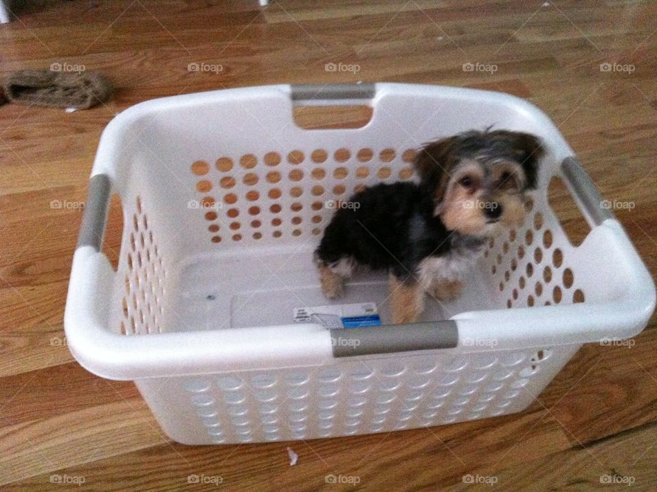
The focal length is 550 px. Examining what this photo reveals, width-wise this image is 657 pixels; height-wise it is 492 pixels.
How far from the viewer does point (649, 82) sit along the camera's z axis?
6.29 feet

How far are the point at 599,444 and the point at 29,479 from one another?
1.06m

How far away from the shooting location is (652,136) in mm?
1718

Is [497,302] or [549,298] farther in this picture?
[497,302]

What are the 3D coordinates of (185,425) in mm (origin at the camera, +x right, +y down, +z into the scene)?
(-244, 306, 938)

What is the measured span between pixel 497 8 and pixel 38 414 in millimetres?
2140

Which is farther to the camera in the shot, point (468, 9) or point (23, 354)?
point (468, 9)

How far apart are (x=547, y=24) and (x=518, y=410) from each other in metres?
1.67

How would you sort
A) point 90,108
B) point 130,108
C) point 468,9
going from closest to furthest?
point 130,108, point 90,108, point 468,9

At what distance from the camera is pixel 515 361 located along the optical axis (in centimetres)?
87

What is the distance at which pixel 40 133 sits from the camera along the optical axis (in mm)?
1600

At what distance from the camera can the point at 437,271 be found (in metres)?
1.07

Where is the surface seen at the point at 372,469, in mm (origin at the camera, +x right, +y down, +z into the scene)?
(83, 419, 1026)

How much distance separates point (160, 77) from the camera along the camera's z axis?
1797 mm

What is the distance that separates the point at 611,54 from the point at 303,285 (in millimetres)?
1543

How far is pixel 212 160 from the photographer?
1.16 m

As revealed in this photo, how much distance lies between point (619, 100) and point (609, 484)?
132 cm

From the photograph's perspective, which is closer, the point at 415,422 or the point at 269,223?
the point at 415,422

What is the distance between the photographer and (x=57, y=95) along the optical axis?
5.47 feet

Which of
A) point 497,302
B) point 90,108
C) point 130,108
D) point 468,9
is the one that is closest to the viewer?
point 130,108

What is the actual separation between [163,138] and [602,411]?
1039mm

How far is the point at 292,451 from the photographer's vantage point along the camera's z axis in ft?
3.41

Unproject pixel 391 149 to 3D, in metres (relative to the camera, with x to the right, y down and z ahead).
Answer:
(0.14, -0.21, 1.20)
